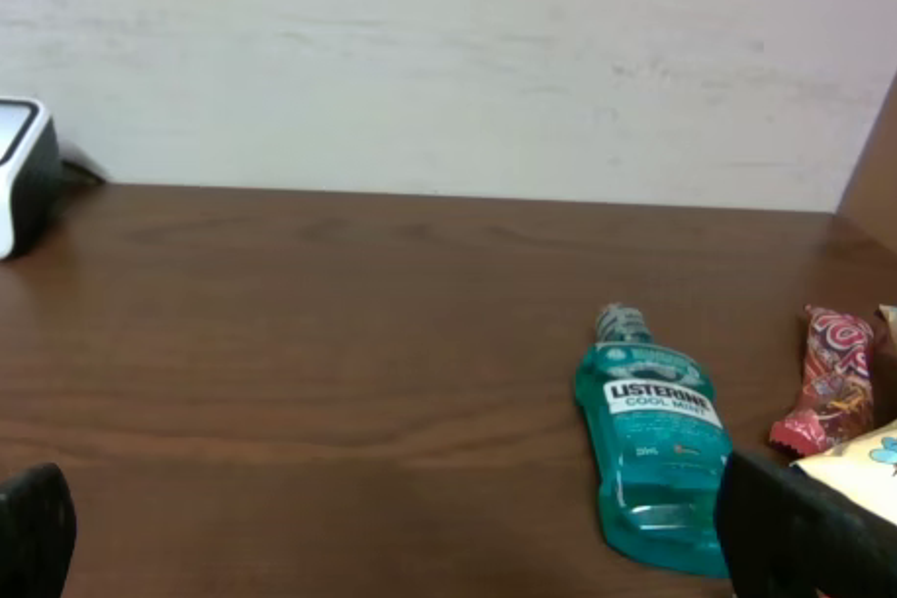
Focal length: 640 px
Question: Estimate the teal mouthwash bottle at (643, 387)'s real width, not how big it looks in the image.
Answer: 65 mm

